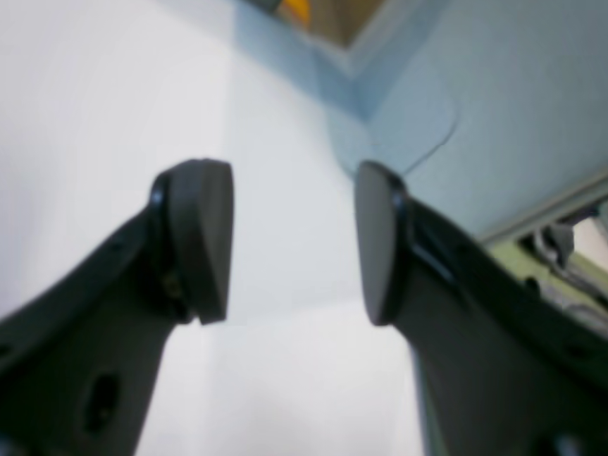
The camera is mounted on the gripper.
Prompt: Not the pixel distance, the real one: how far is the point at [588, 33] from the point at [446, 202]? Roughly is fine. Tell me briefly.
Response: About 15 cm apart.

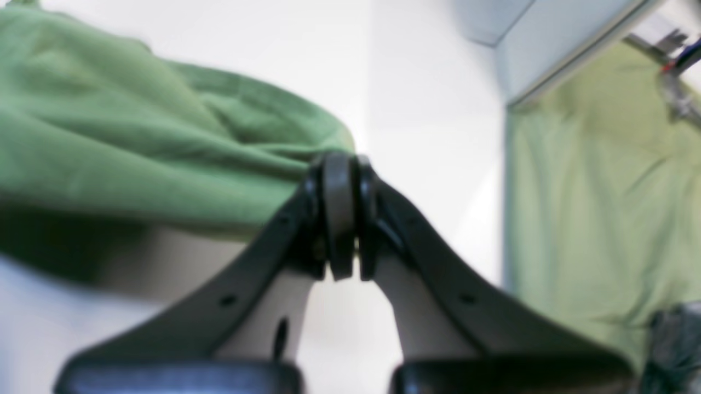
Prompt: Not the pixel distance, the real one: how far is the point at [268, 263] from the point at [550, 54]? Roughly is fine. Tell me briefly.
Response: About 37 cm apart.

